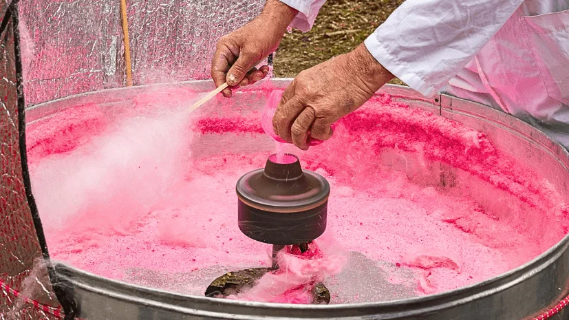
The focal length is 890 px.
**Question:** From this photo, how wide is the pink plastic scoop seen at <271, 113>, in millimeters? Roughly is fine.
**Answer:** 75 mm

